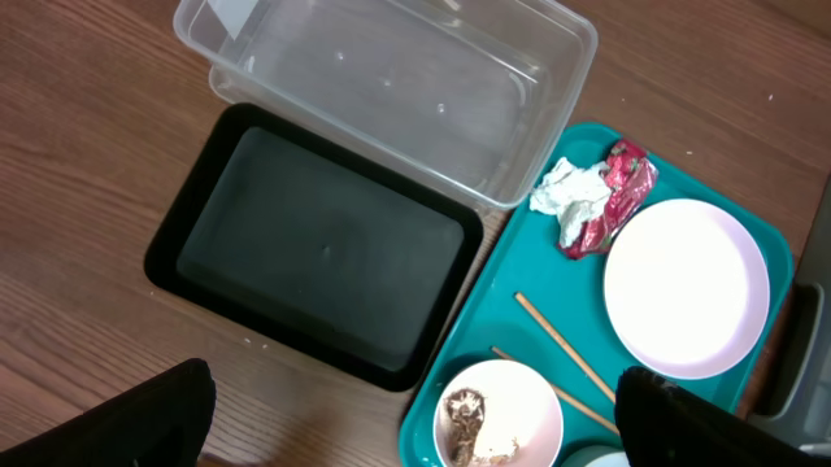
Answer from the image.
Q: What's the real length of the black tray at <307, 244>, longest dimension in cm? Answer in a sentence.
A: Measured end to end, the black tray at <307, 244> is approximately 28.1 cm.
Q: Can you measure the teal tray at <529, 267> to the black tray at <307, 244> in cm? Answer in a sentence.
A: The vector from the teal tray at <529, 267> to the black tray at <307, 244> has a length of 22.9 cm.
Q: What's the depth of the bowl at <523, 410> in this frame in cm? Answer in a sentence.
A: From the viewpoint of this photo, the bowl at <523, 410> is 40.8 cm away.
